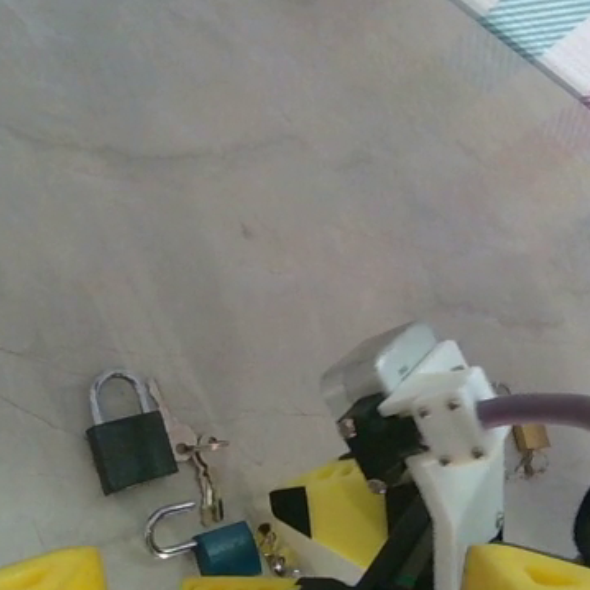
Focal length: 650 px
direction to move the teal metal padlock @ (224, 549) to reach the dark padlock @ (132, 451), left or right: left
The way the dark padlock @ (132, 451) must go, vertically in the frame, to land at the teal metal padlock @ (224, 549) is down.
